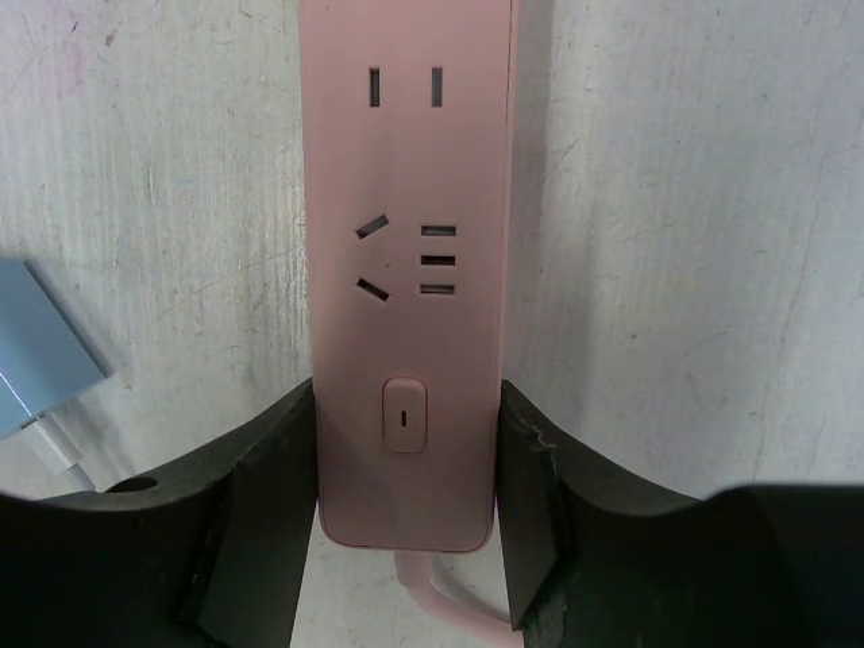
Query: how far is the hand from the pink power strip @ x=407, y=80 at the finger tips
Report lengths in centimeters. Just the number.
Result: 8.0
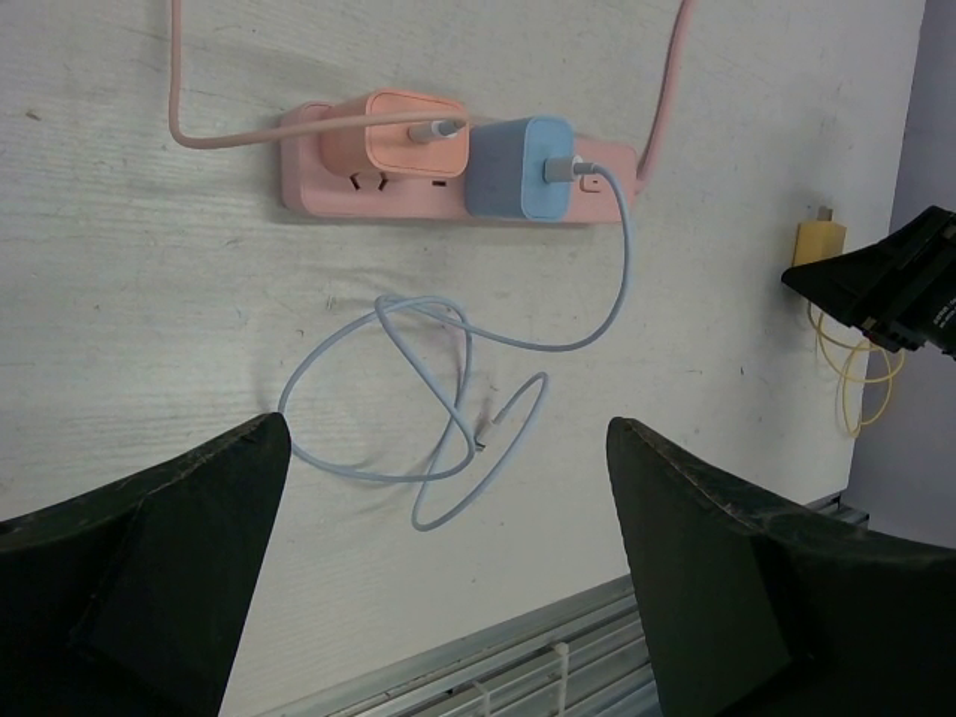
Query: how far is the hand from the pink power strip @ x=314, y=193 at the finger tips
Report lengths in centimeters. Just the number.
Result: 13.1
